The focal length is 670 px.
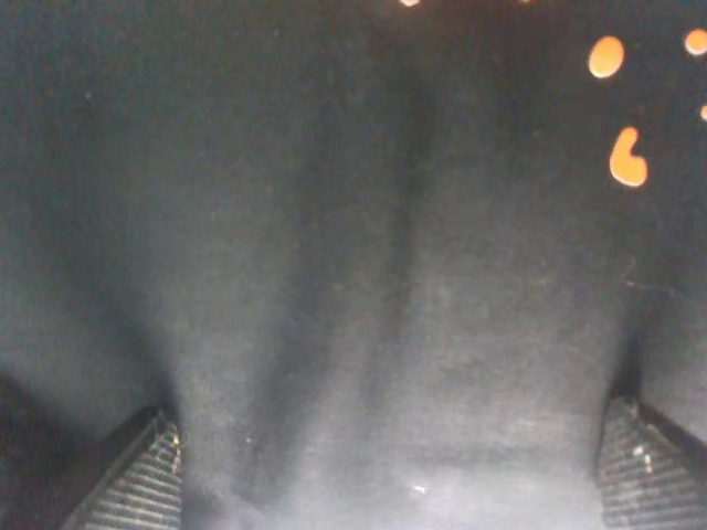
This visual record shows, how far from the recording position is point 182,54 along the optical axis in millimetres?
97

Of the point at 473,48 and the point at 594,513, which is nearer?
the point at 473,48

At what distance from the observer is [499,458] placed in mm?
125

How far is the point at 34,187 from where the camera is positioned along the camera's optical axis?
4.19 inches

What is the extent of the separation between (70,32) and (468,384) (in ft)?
0.277

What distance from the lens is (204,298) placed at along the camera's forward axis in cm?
11.4

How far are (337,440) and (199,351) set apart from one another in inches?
1.20

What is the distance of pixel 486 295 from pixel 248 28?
0.056m

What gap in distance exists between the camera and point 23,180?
0.106m

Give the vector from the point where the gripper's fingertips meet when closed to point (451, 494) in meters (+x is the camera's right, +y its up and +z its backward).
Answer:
(0.014, -0.013, -0.006)

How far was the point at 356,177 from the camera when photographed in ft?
0.339

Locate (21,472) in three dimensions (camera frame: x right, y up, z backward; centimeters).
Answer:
(-6.4, -3.9, -12.9)

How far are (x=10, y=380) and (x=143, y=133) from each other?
0.054 m

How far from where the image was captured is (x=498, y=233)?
10.6cm

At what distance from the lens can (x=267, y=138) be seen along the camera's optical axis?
0.102 m

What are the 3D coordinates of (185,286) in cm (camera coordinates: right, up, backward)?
(-2.9, -0.3, -11.3)

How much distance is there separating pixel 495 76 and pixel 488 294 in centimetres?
3.5

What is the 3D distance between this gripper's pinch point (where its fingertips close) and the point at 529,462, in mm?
29

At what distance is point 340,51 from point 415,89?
1.2 cm

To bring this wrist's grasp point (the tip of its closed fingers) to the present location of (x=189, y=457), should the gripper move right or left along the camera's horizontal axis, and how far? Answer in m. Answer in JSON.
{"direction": "left", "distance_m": 0.036}

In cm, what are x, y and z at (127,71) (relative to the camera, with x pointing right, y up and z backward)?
(-3.4, 2.9, -9.8)

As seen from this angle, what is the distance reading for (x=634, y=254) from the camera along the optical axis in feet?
0.351
